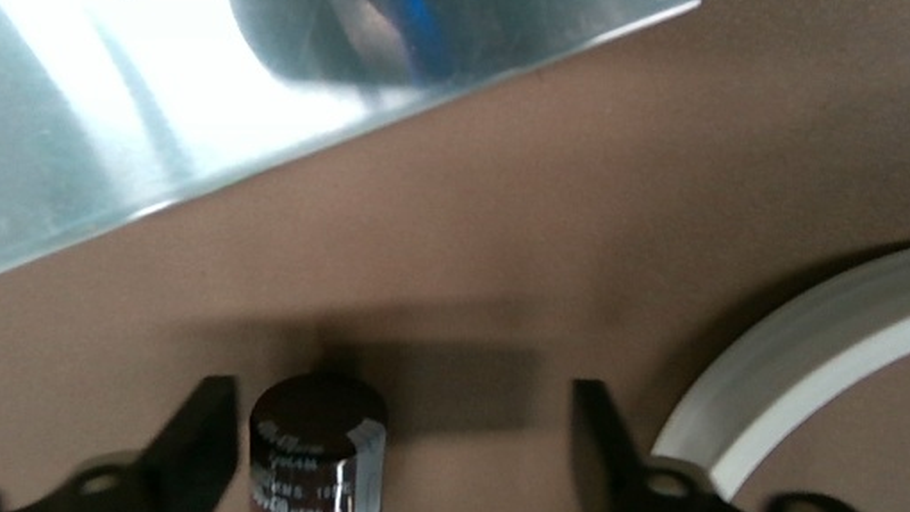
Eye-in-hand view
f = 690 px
Input: Is the white curved strip at (901, 302) closer to the right or left edge of the photo?
Output: right
Input: If someone meant to list the dark cylindrical electrolytic capacitor at (320, 421) and the white curved strip at (901, 302) from left to right but mistakenly went right to left, which would they name first, the white curved strip at (901, 302) or the dark cylindrical electrolytic capacitor at (320, 421)?
Output: the white curved strip
